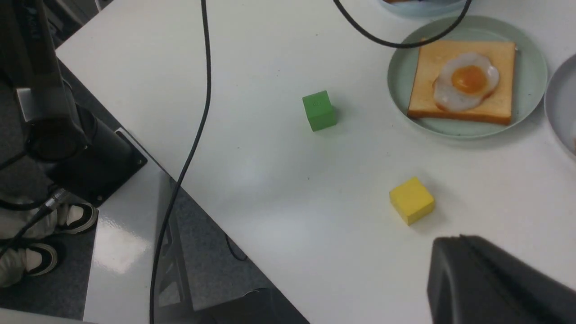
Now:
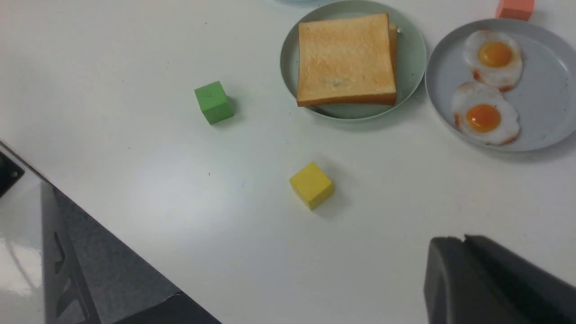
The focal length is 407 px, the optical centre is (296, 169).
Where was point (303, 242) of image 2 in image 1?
[397, 256]
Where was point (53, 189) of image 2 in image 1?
[169, 178]
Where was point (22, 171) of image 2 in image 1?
[146, 159]
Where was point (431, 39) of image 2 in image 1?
[554, 59]
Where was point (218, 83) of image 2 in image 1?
[324, 92]
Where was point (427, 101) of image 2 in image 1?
[545, 123]
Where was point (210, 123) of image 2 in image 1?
[313, 130]
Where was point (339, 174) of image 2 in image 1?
[440, 191]
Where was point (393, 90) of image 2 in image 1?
[509, 111]
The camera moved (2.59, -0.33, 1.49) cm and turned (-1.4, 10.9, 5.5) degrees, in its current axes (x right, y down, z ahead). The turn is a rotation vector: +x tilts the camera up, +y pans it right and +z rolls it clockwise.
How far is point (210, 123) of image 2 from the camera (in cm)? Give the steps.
In image 1: (313, 130)
Lens distortion: small
Without the rotation = (313, 130) rotated by (1.4, -10.9, -5.5) degrees = (231, 122)
Disparity in x = 231 - 210 = 21 px
Pixels from centre = 231 - 296 = -65 px
Depth = (focal length · move right - pixels from centre · move ahead) / disparity = (407 · 2.59 - (-65) · 1.49) / 21 = (1054.13 - (-96.85)) / 21 = 1150.98 / 21 = 54.8 cm
